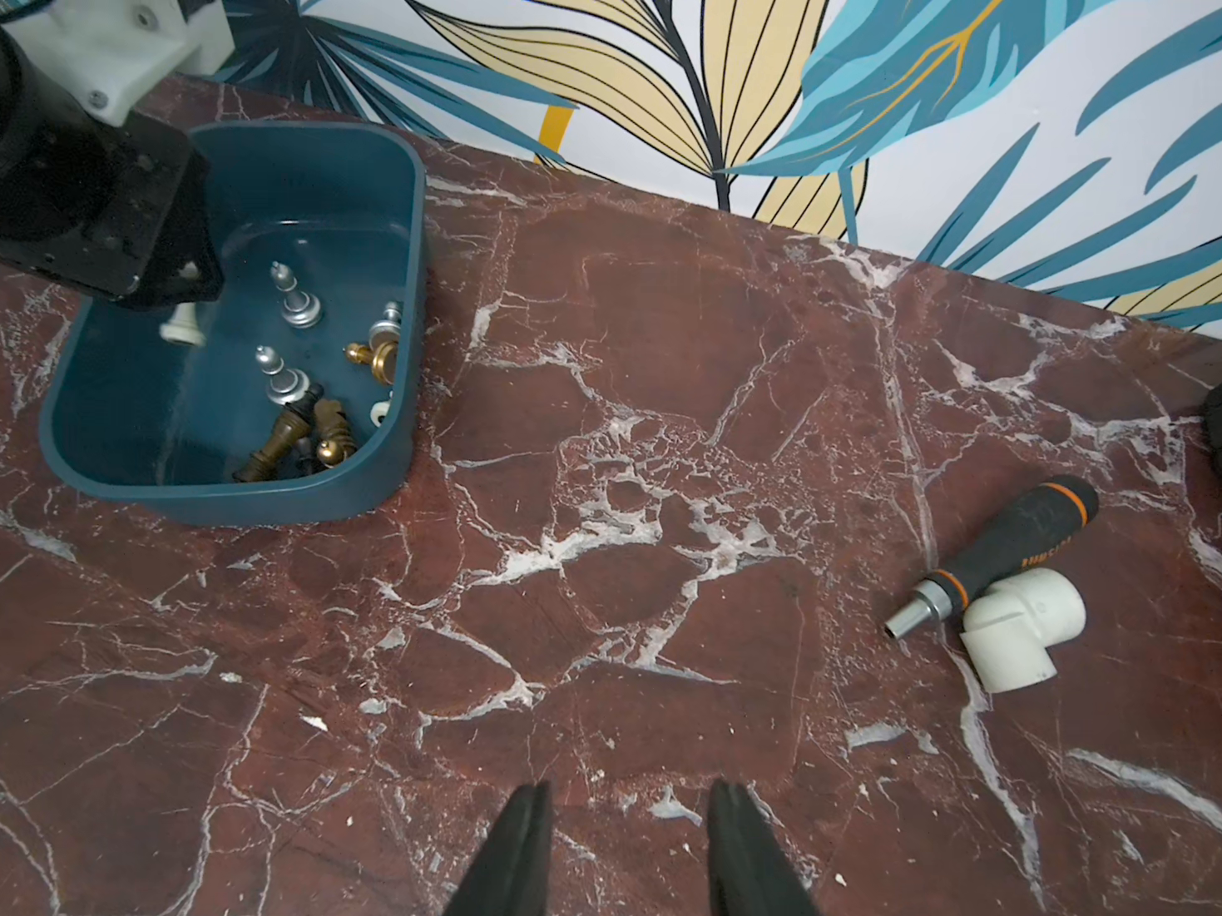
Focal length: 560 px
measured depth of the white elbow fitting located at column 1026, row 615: 297 millimetres
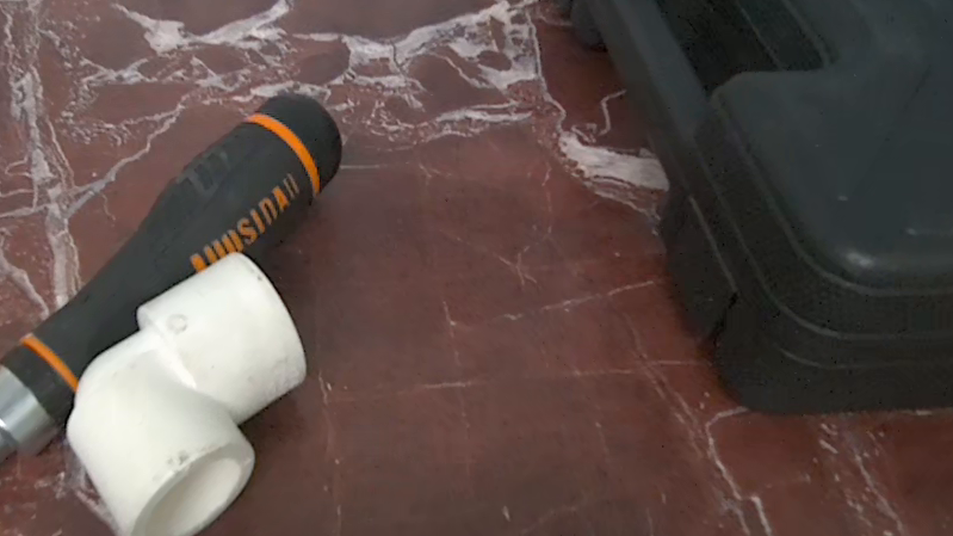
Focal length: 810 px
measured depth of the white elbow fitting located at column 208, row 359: 195 millimetres
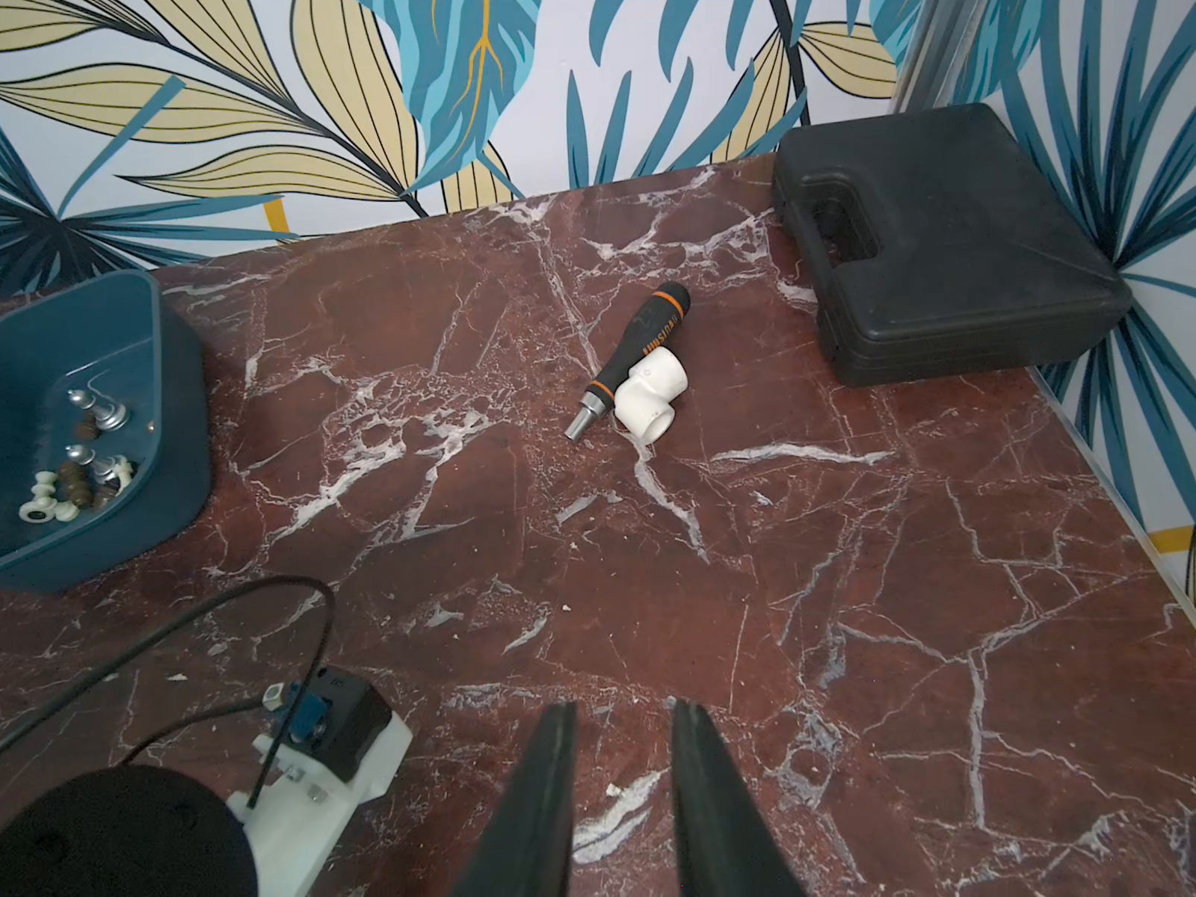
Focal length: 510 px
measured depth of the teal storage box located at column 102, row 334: 467 millimetres
